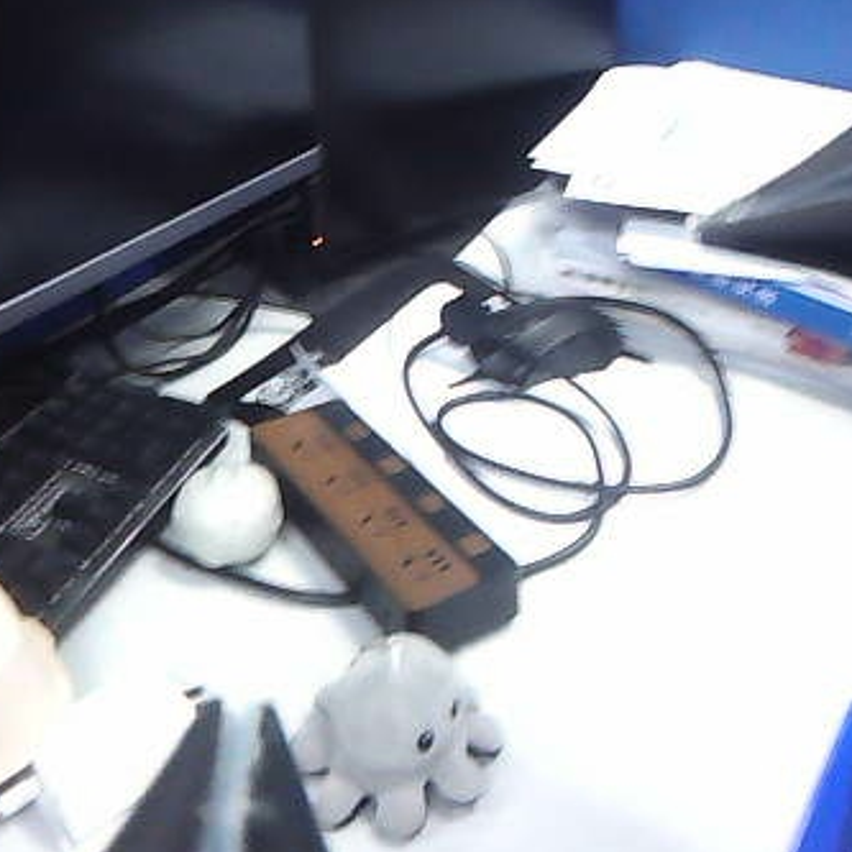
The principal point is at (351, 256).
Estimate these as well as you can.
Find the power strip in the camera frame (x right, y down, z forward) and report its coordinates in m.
(0.039, 0.161, 0.589)
